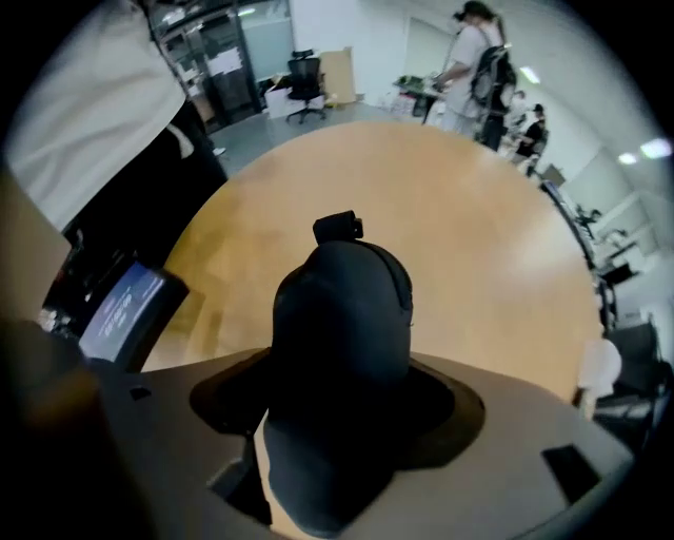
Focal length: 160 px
Prompt: Estimate how far from the lens the spot at (240, 229) is.
Response: 0.161 meters

Prompt: Estimate how far from the lens the spot at (218, 229) is.
Response: 0.163 meters

Prompt: Estimate how far from the lens the spot at (228, 198) is.
Response: 0.178 meters

Prompt: Estimate how far from the lens the spot at (243, 240) is.
Response: 0.156 meters

Prompt: Estimate how far from the lens the spot at (298, 179) is.
Response: 0.181 meters

Prompt: Estimate how far from the lens the spot at (248, 231) is.
Response: 0.159 meters

